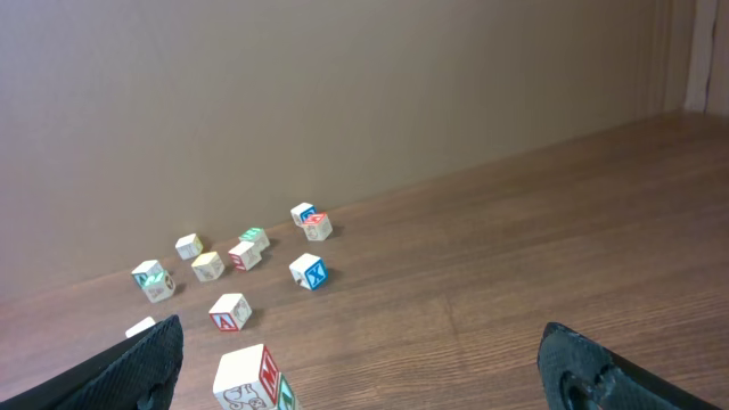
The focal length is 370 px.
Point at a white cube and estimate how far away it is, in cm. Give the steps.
Location: (231, 311)
Edges: (217, 326), (244, 298)
Apparent size = √((244 - 217)² + (326 - 298)²) = 39 px
Physical size ≈ 4.3 cm
Depth = focal length · physical size / apparent size = 370 · 4.3 / 39 = 40.8 cm
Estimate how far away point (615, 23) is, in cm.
54.6
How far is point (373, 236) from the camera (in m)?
0.521
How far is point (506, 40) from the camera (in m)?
0.550
